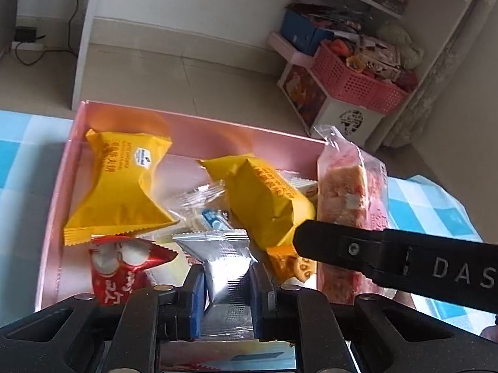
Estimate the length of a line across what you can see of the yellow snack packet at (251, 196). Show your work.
Actual size ≈ 4.6 cm
Endpoints: (232, 210), (281, 176)
Apparent size = √((281 - 232)² + (210 - 176)²) = 60 px
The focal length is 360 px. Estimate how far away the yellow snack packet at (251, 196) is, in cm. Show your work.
Distance from the camera = focal length · actual size / apparent size = 360 · 4.6 / 60 = 27.6 cm
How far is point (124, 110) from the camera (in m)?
0.291
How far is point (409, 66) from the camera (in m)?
1.004
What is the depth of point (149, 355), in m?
0.066
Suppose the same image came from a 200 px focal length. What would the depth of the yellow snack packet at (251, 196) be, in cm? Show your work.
Distance from the camera = focal length · actual size / apparent size = 200 · 4.6 / 60 = 15.3 cm
